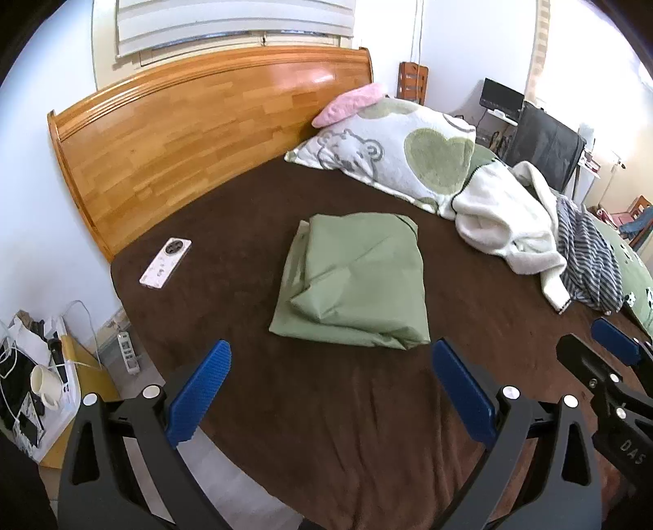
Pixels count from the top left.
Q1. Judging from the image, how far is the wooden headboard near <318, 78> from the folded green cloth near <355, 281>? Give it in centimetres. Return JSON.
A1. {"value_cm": 95.3}

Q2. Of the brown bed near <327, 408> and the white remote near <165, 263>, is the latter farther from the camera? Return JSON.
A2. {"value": true}

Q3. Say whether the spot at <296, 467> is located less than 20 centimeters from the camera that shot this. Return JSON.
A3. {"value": false}

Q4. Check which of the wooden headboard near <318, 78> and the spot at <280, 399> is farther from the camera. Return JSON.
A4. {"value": "wooden headboard near <318, 78>"}

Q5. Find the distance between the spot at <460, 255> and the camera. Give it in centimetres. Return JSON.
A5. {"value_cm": 61.2}

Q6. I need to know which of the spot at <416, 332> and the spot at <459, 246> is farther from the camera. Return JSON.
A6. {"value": "spot at <459, 246>"}

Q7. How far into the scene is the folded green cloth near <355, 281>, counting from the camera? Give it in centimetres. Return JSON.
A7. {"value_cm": 45.2}

